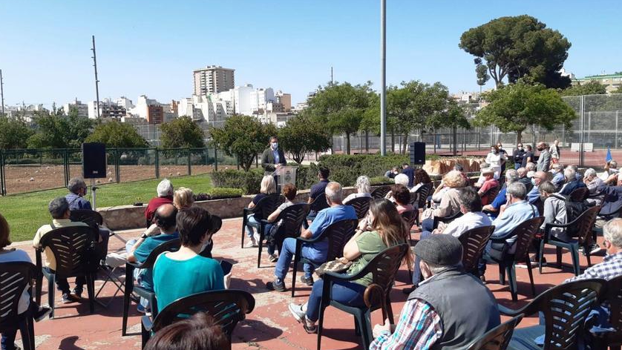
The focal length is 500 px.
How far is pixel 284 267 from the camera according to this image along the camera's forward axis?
224 inches

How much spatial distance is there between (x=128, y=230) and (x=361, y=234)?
686 centimetres

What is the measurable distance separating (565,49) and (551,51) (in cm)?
243

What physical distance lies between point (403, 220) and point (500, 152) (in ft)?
45.6

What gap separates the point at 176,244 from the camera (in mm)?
4282

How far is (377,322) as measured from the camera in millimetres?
4780

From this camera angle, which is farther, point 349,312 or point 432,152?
point 432,152

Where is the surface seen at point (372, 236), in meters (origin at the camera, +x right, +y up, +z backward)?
(0.51, -0.51, -4.14)

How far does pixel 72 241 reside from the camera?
487cm

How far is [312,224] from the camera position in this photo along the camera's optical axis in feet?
17.5

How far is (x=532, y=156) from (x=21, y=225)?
54.2ft

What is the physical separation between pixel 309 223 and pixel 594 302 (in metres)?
6.12

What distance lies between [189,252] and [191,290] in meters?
0.26

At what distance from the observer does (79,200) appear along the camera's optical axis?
6316mm

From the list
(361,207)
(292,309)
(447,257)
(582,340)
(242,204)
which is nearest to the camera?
(447,257)

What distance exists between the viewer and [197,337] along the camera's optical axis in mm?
1430

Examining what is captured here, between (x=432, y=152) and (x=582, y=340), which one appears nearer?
(x=582, y=340)

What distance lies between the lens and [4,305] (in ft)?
11.7

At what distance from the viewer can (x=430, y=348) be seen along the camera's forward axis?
2514 mm

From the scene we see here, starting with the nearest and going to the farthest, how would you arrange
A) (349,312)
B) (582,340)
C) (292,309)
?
(582,340) < (349,312) < (292,309)

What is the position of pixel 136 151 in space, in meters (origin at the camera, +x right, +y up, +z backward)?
(-8.74, 1.17, -25.04)

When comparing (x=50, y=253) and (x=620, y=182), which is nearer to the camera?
(x=50, y=253)

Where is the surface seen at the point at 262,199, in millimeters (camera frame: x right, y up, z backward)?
(-688, -342, -7065)
